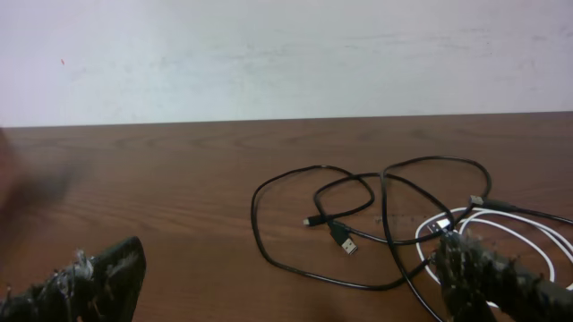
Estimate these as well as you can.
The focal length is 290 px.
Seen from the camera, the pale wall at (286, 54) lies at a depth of 0.57 metres.
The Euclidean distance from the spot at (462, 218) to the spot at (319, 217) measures 0.16 metres.
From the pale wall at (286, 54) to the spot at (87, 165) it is 0.46 metres.
